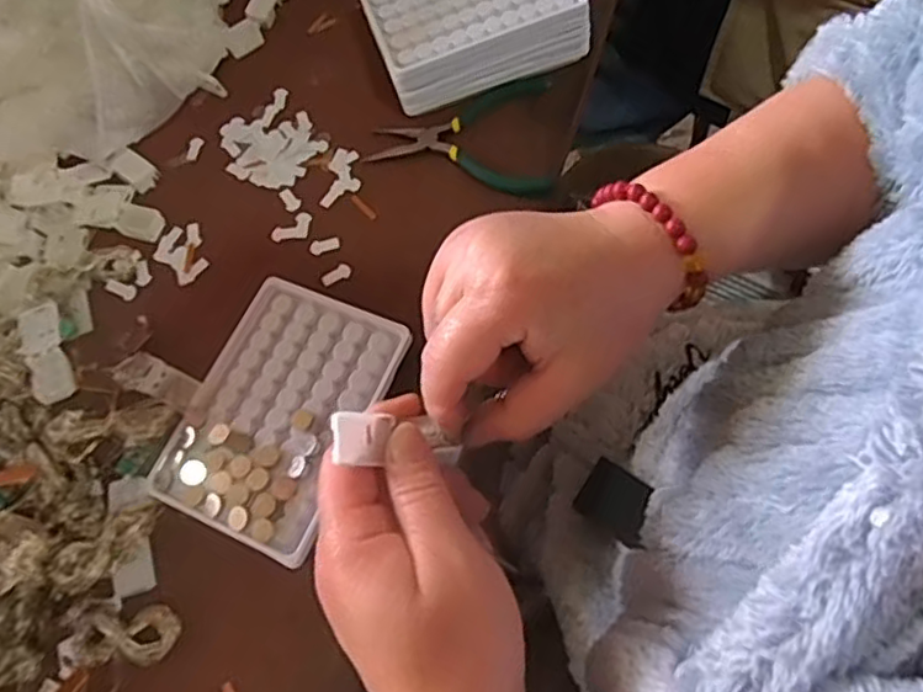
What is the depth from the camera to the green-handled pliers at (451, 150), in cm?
47.2
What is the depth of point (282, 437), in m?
0.389
